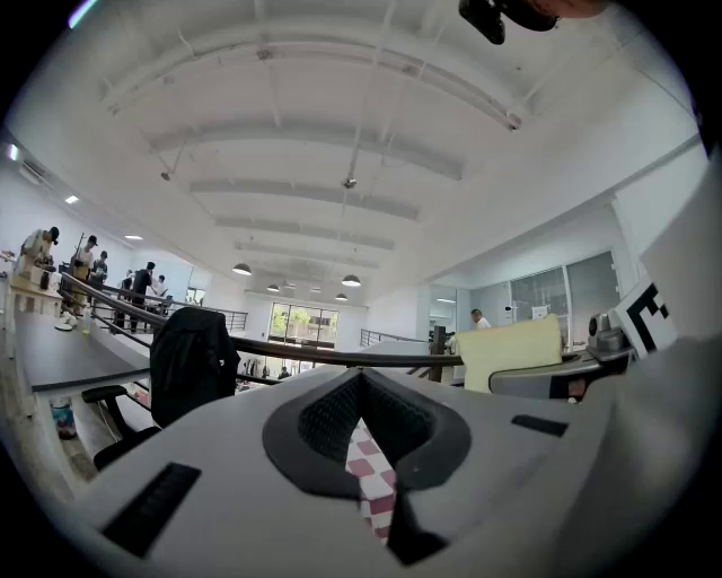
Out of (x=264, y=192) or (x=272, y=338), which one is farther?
(x=272, y=338)

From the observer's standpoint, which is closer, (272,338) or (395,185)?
(395,185)

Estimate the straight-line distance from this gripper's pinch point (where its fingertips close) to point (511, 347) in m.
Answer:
0.15

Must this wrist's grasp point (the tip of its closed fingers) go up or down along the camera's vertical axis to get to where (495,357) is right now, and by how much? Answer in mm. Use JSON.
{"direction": "down", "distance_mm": 22}

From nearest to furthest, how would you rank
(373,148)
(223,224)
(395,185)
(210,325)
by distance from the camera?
(210,325)
(373,148)
(395,185)
(223,224)

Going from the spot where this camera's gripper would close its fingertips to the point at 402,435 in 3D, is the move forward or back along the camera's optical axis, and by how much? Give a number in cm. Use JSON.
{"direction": "back", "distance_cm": 4.7}

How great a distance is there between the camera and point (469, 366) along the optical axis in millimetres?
167

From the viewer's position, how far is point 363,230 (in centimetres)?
448.4

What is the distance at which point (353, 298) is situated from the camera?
289.97 inches

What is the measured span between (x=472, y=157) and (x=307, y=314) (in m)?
7.26

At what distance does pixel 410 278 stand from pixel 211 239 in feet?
20.02

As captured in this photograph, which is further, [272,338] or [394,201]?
[272,338]

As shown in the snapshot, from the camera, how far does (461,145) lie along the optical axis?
68.99 inches

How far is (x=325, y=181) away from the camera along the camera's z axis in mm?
3018

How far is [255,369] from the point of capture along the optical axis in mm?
6704

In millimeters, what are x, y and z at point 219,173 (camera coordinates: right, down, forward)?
(-2948, -2391, 2569)

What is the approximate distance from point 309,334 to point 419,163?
7011 millimetres

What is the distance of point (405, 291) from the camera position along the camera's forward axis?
4320 mm

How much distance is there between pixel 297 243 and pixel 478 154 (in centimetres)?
498.8

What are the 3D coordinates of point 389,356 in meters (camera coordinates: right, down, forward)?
(0.189, 0.438, 1.020)

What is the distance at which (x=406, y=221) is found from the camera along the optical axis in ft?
12.63

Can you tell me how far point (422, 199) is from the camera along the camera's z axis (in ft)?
10.31

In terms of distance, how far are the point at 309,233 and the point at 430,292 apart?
3.60 m

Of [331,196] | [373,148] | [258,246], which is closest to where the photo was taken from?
[373,148]

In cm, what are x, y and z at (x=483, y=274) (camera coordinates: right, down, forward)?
(272.9, -26.3, 327.6)

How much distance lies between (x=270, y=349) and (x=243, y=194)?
159.21 inches

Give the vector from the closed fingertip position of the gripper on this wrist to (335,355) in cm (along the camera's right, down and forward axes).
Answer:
(-14.9, 34.7, 84.2)
